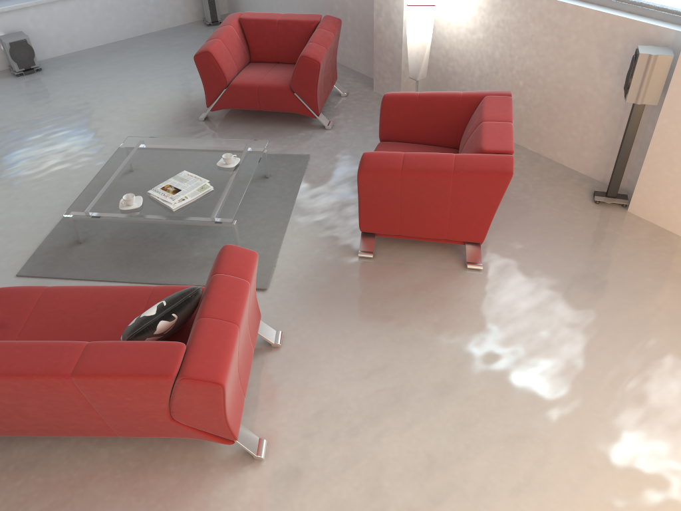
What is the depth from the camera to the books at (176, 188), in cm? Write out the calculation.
Opposite edges: (147, 193), (213, 188)
Physical span across the view ≈ 45.9 cm
Apparent span = √((213 − 147)² + (193 − 188)²) = 66 px
Focal length ≈ 590 px
Distance = focal length × physical span / apparent span = 590 × 45.9 / 66 = 410.3 cm
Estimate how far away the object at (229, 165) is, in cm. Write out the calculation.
Opposite edges: (218, 161), (240, 161)
Physical span across the view ≈ 16.2 cm
Apparent span = 240 − 218 = 22 px
Distance = focal length × physical span / apparent span = 590 × 16.2 / 22 = 434.5 cm
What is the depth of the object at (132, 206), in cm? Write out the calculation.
Opposite edges: (119, 201), (142, 201)
Physical span across the view ≈ 15.6 cm
Apparent span = 142 − 119 = 23 px
Distance = focal length × physical span / apparent span = 590 × 15.6 / 23 = 400.2 cm
